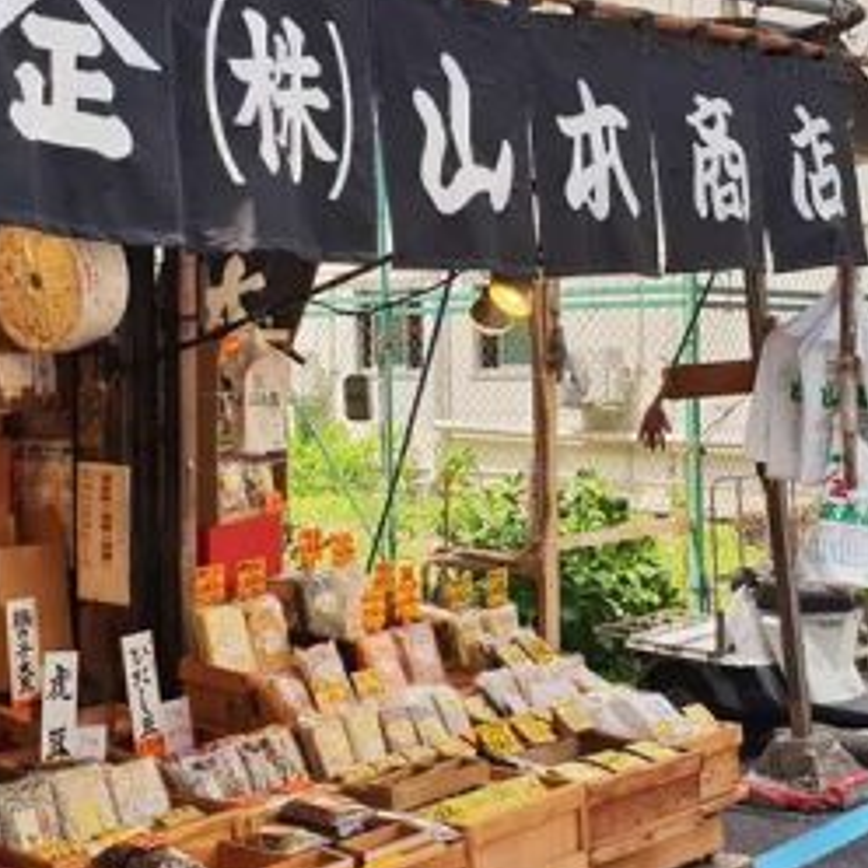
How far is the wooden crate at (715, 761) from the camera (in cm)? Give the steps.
Edge pixels: (712, 724), (729, 807)
Physical span ≈ 35.2 cm
Span in the image = √((729 − 712)² + (807 − 724)²) = 85 px
Focal length ≈ 1550 px
Depth = focal length × physical span ÷ span in the image = 1550 × 35.2 ÷ 85 = 641.9 cm
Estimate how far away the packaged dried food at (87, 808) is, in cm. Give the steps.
Edge pixels: (73, 764), (92, 843)
Physical span ≈ 26.8 cm
Span in the image = √((92 − 73)² + (843 − 764)²) = 81 px
Depth = focal length × physical span ÷ span in the image = 1550 × 26.8 ÷ 81 = 512.8 cm
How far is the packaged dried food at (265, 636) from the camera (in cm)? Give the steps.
Edge pixels: (261, 595), (279, 670)
Physical span ≈ 32.0 cm
Span in the image = √((279 − 261)² + (670 − 595)²) = 77 px
Depth = focal length × physical span ÷ span in the image = 1550 × 32.0 ÷ 77 = 644.2 cm
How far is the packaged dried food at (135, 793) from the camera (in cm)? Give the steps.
Edge pixels: (129, 759), (150, 826)
Physical span ≈ 23.9 cm
Span in the image = √((150 − 129)² + (826 − 759)²) = 70 px
Depth = focal length × physical span ÷ span in the image = 1550 × 23.9 ÷ 70 = 529.2 cm
